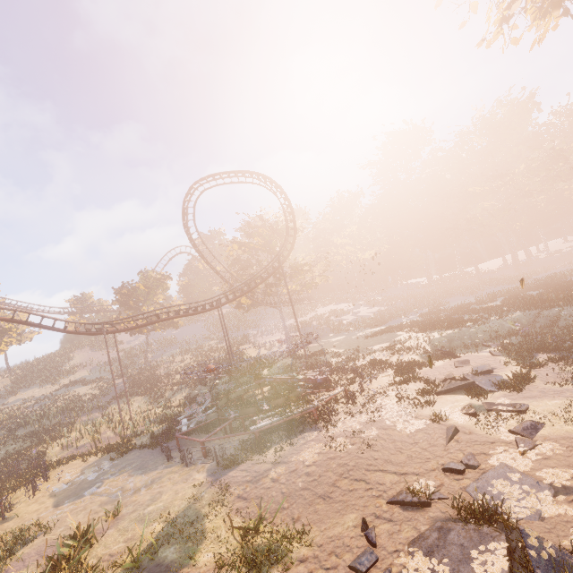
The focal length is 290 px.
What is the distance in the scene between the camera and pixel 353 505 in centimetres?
869

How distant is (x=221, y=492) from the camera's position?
35.7 feet

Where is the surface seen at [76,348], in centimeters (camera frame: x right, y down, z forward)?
(-4713, 1397, 6431)

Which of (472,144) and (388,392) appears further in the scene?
(472,144)

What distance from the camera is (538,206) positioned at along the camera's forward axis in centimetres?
7669

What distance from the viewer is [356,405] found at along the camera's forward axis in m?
15.8

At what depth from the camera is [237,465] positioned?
1265cm

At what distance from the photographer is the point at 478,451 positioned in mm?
9578

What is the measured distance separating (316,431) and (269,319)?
180 ft

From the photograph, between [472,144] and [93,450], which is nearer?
[93,450]

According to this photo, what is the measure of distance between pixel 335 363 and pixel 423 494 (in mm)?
18668

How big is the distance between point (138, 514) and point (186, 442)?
24.6 feet

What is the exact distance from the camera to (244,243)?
40938 mm

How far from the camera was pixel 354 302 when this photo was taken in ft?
219

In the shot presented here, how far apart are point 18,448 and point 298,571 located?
32410mm

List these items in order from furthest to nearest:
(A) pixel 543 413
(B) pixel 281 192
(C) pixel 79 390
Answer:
1. (C) pixel 79 390
2. (B) pixel 281 192
3. (A) pixel 543 413

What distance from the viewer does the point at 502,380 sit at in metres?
14.7

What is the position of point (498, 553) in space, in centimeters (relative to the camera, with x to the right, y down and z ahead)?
(432, 546, 585)

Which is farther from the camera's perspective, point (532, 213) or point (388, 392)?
point (532, 213)

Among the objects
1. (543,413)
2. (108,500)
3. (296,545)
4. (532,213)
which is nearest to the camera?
(296,545)

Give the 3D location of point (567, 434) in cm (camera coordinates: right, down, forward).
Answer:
(903, 477, 922)

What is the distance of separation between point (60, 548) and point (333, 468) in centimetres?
914

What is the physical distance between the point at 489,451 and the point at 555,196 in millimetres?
78724
